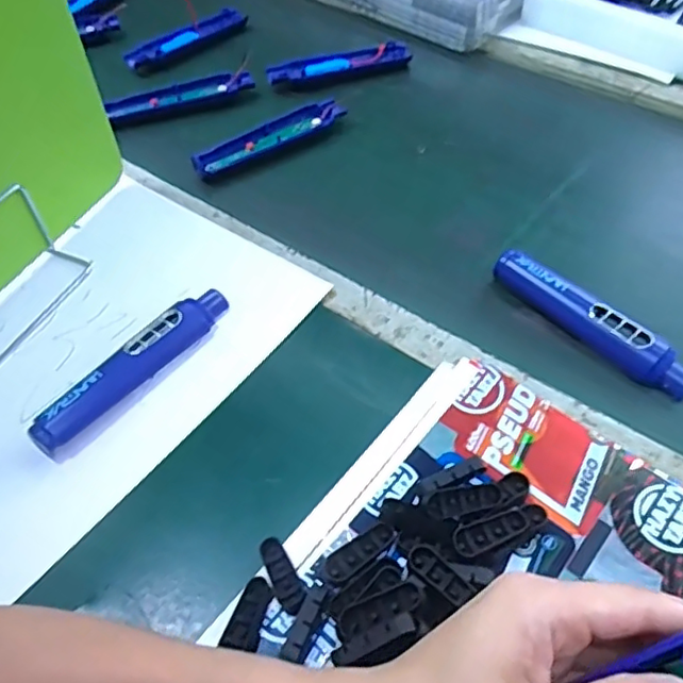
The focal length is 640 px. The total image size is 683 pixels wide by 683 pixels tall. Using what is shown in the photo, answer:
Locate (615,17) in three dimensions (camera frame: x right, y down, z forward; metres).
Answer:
(0.324, -0.383, 0.758)

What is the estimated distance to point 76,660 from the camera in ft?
0.877

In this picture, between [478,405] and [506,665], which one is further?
[478,405]

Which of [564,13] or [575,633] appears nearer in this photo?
[575,633]

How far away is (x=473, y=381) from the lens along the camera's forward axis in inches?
17.84

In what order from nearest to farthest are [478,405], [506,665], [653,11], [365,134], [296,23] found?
[506,665], [478,405], [365,134], [653,11], [296,23]

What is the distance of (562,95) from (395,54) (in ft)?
0.650

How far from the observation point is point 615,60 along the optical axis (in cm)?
74.3

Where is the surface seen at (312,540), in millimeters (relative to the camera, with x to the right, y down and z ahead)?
(-18, 124, 399)

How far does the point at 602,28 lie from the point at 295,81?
1.211 ft

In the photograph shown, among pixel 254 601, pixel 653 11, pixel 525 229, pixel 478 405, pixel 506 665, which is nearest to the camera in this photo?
pixel 506 665

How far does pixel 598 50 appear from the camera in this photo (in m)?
0.748

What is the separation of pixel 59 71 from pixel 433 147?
1.187 ft

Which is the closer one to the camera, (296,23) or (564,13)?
(564,13)

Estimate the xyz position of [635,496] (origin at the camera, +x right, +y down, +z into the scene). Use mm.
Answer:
(185, 98, 404)

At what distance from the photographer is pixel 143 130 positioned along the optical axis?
2.308ft

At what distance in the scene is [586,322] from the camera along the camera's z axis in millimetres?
489

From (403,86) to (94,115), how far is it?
365mm

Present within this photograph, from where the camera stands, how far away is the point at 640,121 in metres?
0.679

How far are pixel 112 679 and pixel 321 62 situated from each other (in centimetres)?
69.0

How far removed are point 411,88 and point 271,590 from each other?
1.940ft

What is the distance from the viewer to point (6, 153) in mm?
472

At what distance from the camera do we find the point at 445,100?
731 mm
